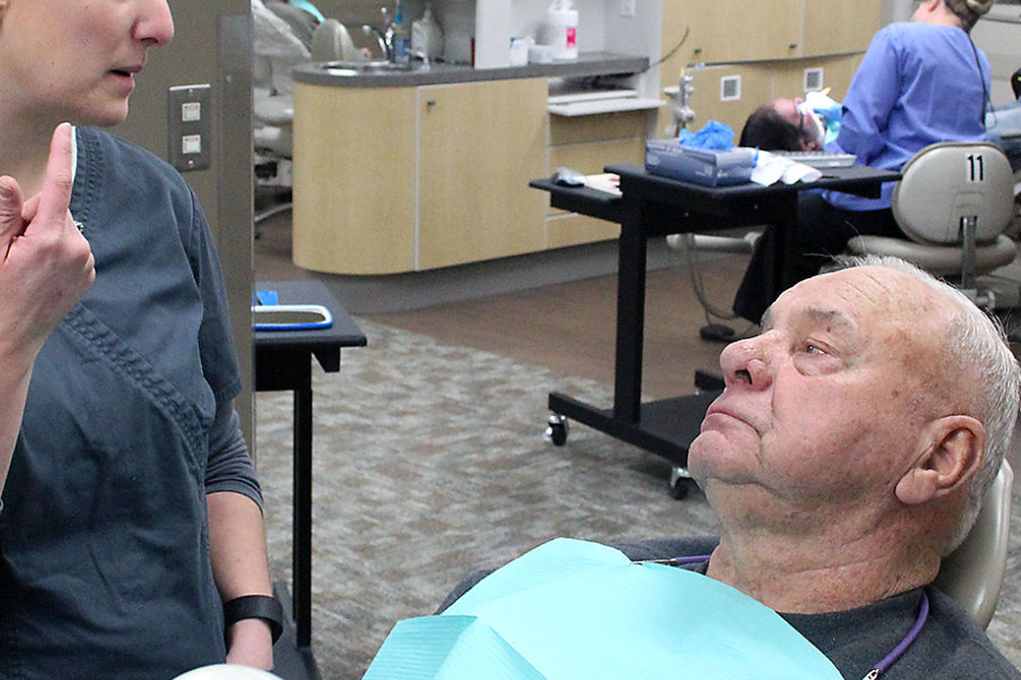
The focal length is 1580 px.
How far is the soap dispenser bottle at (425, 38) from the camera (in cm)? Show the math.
Opposite edges: (425, 5), (425, 64)
True span ≈ 24.2 cm
Apparent span = 64 - 5 = 59 px
Depth = focal length · true span / apparent span = 1580 · 24.2 / 59 = 648.1 cm
